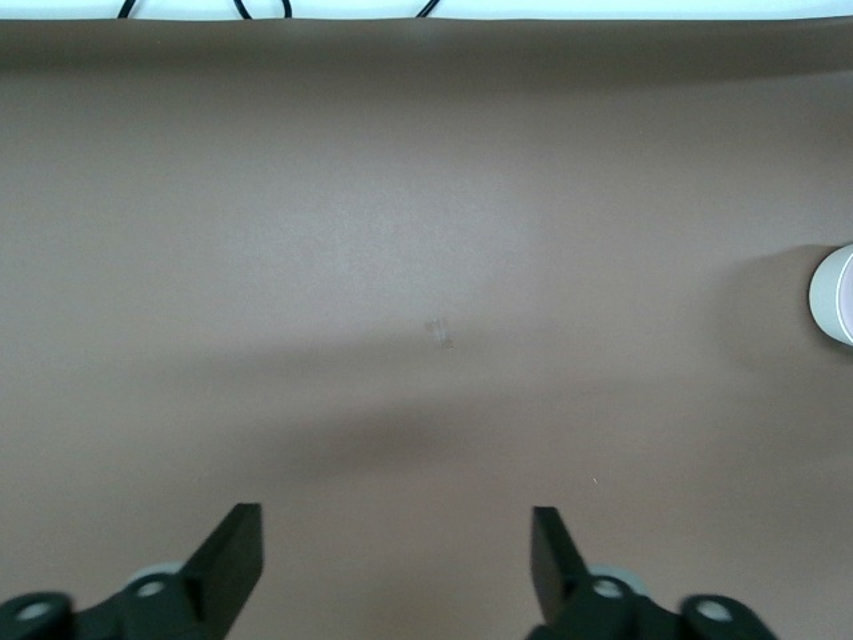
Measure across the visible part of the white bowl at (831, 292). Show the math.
Real size ≈ 8.1 cm
Opposite edges: (831, 254), (831, 336)
Size in pixels = 336 − 254 = 82 px
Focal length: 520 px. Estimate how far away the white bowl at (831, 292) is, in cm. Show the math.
Distance = focal length × real size ÷ size in pixels = 520 × 8.1 ÷ 82 = 51.4 cm
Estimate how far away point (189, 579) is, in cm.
11.5
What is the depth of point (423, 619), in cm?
49.2
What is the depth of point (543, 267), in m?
0.485
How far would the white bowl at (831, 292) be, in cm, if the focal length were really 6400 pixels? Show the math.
Distance = focal length × real size ÷ size in pixels = 6400 × 8.1 ÷ 82 = 632.2 cm
